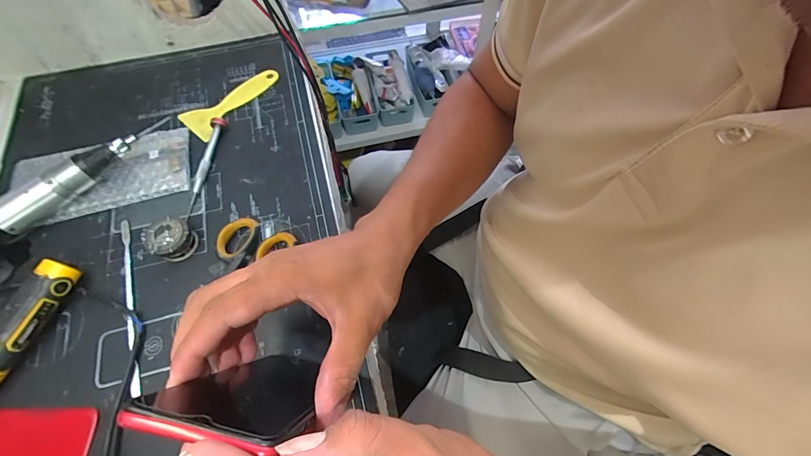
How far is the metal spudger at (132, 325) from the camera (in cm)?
32.4
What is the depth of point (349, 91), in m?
1.00
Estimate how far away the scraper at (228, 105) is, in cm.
43.5
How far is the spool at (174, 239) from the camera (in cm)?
34.0
